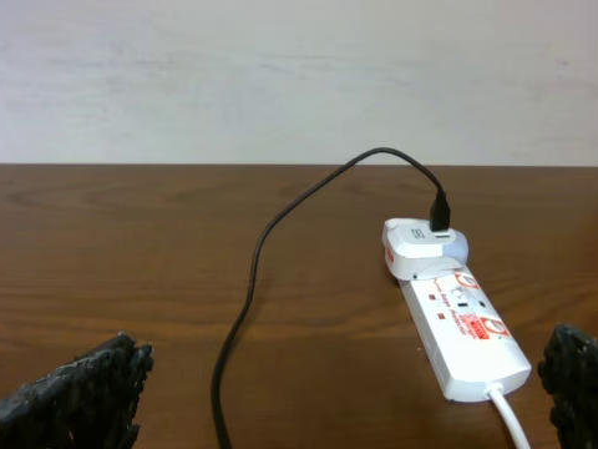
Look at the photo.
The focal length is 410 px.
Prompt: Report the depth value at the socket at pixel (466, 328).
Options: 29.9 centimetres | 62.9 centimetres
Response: 29.9 centimetres

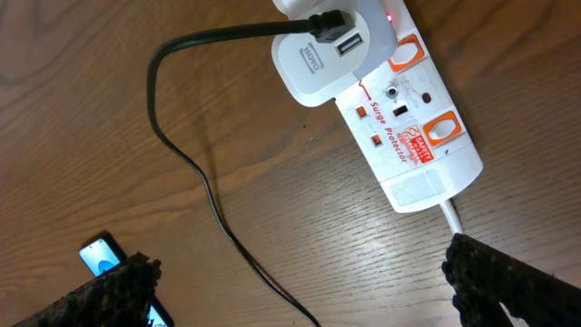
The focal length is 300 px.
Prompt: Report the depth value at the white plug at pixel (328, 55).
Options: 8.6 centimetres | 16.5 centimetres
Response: 16.5 centimetres

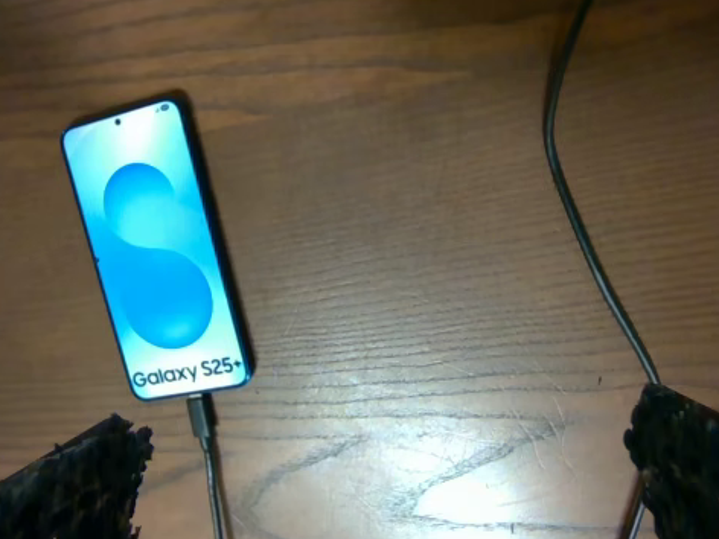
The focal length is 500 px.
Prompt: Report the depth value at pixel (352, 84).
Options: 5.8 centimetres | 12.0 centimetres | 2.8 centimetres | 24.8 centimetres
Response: 24.8 centimetres

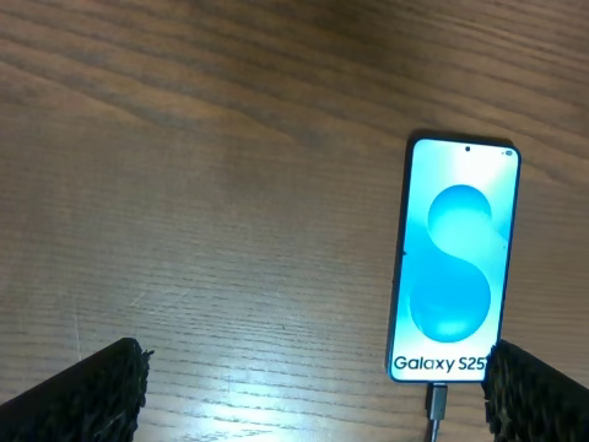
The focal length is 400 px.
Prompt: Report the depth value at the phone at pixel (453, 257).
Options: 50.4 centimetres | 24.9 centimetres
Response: 24.9 centimetres

